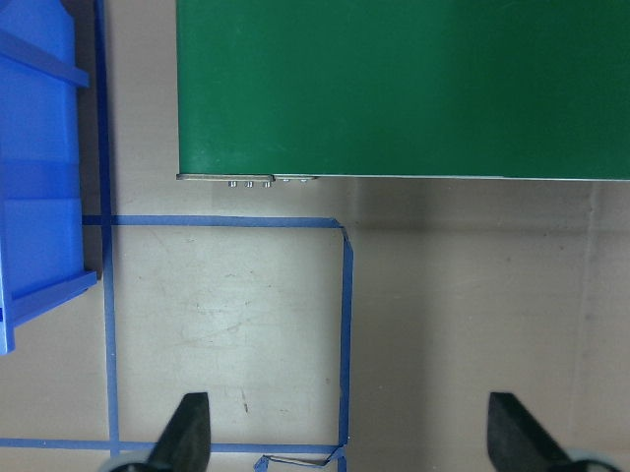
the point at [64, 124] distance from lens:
16.1 inches
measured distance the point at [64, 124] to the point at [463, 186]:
14.8 inches
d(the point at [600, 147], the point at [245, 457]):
17.6 inches
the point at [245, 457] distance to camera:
18.9 inches
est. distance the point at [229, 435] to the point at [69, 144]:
12.9 inches
